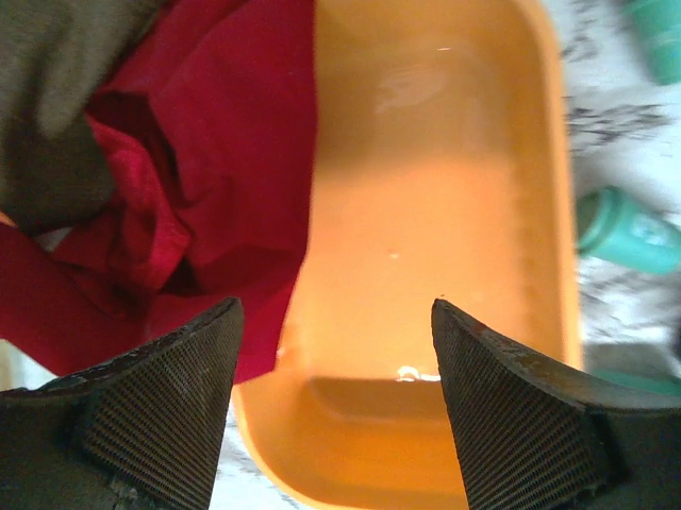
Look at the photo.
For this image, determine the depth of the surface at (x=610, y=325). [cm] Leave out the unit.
22
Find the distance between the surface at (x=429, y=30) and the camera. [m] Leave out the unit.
0.21
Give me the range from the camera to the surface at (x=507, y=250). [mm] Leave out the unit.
215
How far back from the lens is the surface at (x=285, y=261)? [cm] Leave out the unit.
19
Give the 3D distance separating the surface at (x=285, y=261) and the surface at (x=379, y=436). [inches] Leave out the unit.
5
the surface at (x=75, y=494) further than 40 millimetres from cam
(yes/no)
Yes
